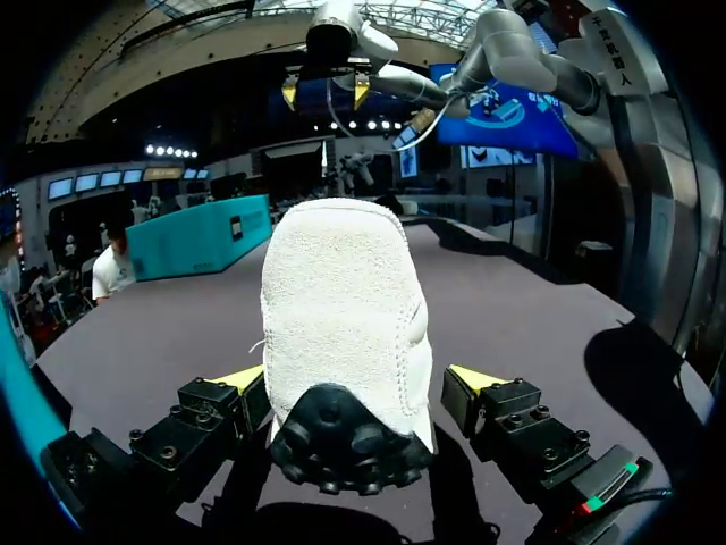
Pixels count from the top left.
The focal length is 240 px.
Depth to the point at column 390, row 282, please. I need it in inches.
~2.7 in

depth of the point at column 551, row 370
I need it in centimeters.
~13.7 cm

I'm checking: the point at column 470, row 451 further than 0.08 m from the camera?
yes

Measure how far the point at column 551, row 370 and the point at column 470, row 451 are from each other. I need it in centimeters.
~10.3 cm

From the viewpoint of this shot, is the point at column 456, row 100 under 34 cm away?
no

